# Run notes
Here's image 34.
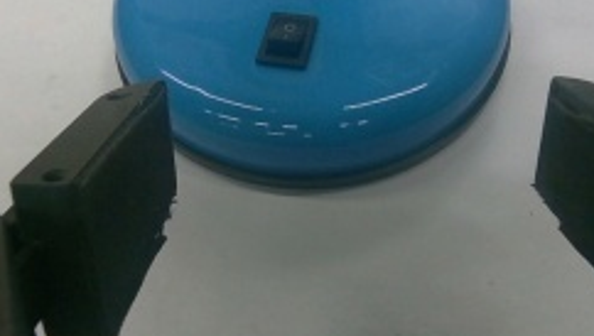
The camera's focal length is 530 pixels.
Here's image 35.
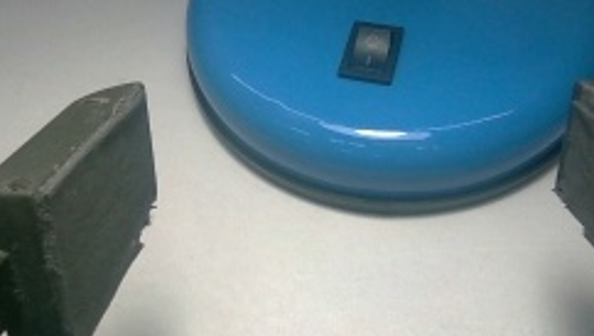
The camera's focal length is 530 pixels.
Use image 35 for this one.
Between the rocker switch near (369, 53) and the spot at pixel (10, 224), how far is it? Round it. approximately 4 in
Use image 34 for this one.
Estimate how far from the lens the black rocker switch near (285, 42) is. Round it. approximately 6 in
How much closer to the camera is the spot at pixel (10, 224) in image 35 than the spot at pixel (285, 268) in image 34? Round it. 3 in
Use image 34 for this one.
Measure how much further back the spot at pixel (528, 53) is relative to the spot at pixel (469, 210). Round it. approximately 1 in
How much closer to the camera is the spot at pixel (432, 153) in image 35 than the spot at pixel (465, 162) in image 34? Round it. 1 in
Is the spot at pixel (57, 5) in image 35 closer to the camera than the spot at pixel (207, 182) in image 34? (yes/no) no
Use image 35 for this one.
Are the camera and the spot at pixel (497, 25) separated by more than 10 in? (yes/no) no
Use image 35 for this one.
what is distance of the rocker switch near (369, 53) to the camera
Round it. approximately 6 in
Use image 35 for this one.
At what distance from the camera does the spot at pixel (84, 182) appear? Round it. approximately 3 in
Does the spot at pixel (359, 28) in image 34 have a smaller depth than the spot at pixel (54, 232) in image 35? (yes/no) no
